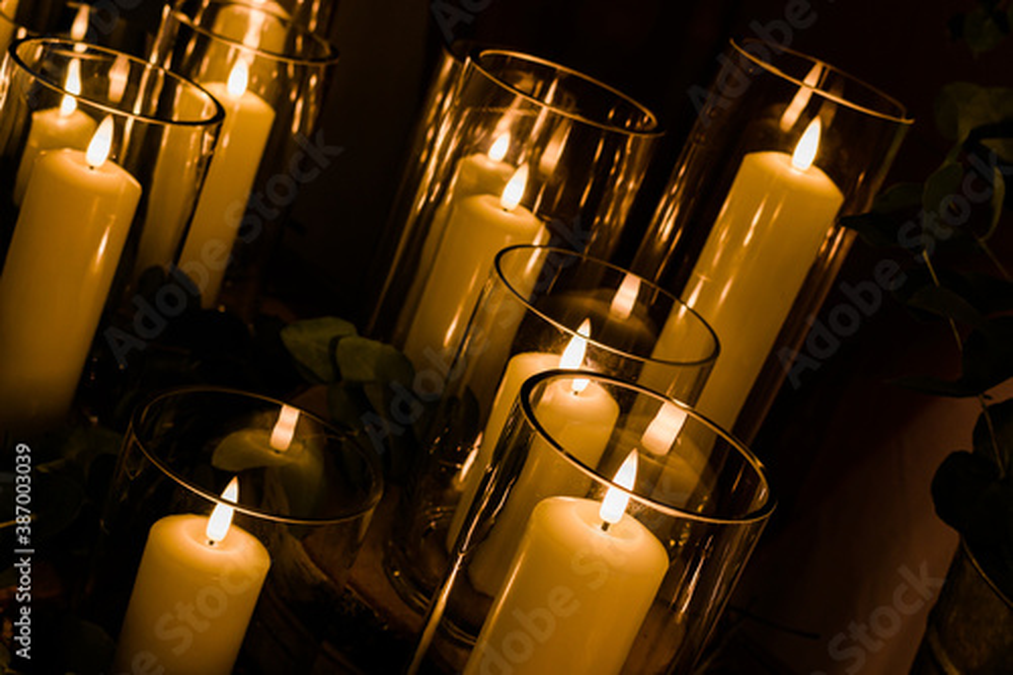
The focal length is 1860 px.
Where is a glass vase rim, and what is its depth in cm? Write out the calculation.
Position in the image: (244, 507)
Endpoints: (130, 418), (381, 495)
Size in pixels = sqrt((381 - 130)^2 + (495 - 418)^2) = 263 px
Actual size ≈ 13.4 cm
Depth = focal length * actual size / size in pixels = 1860 * 13.4 / 263 = 94.8 cm
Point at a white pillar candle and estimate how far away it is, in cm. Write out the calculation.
Position in the image: (756, 266)
Endpoints: (704, 412), (817, 120)
Size in pixels = sqrt((817 - 704)^2 + (412 - 120)^2) = 313 px
Actual size ≈ 18.4 cm
Depth = focal length * actual size / size in pixels = 1860 * 18.4 / 313 = 109.3 cm
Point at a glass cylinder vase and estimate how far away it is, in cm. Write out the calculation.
Position in the image: (766, 211)
Endpoints: (714, 418), (811, 57)
Size in pixels = sqrt((811 - 714)^2 + (418 - 57)^2) = 374 px
Actual size ≈ 22.2 cm
Depth = focal length * actual size / size in pixels = 1860 * 22.2 / 374 = 110.4 cm
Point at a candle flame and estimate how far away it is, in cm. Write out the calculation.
Position in the image: (618, 497)
Endpoints: (606, 521), (635, 451)
Size in pixels = sqrt((635 - 606)^2 + (521 - 451)^2) = 76 px
Actual size ≈ 3.5 cm
Depth = focal length * actual size / size in pixels = 1860 * 3.5 / 76 = 85.7 cm
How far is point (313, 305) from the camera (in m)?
1.374
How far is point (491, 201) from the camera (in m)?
1.115
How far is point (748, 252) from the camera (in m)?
1.087
